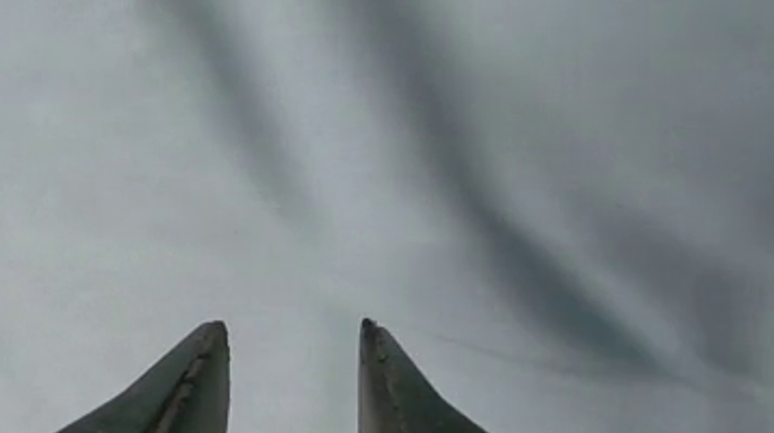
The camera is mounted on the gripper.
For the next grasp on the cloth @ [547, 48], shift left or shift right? Right.
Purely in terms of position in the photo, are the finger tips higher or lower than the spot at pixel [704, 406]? Higher.
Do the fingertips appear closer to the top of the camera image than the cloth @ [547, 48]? No.
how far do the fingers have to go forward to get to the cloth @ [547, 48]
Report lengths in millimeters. Roughly 75 millimetres.
